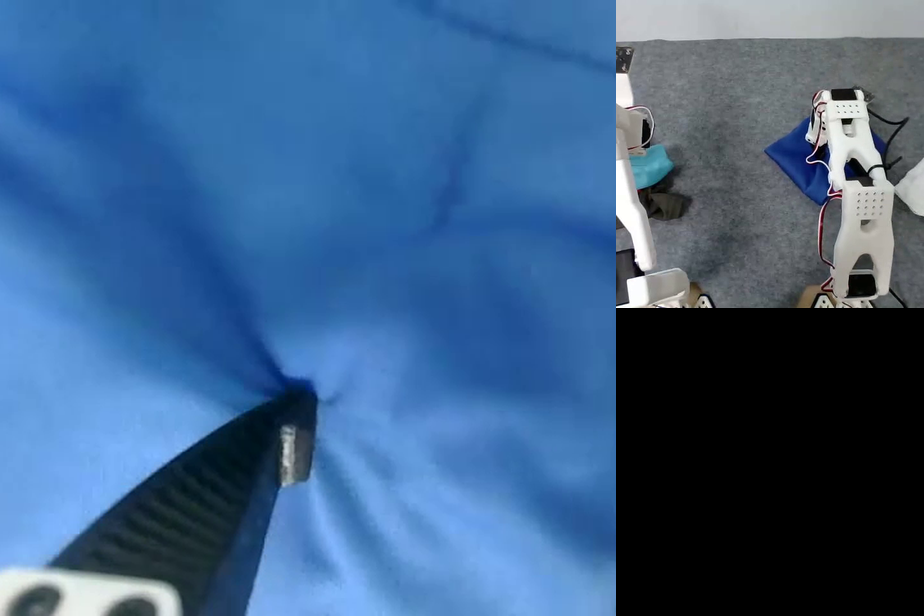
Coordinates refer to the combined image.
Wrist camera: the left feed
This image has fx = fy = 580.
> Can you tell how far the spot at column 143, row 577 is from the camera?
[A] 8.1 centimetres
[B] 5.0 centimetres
A
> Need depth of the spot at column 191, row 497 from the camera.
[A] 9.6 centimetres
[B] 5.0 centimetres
A
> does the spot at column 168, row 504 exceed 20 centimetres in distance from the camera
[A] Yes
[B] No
B
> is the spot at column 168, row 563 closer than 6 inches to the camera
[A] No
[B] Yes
B
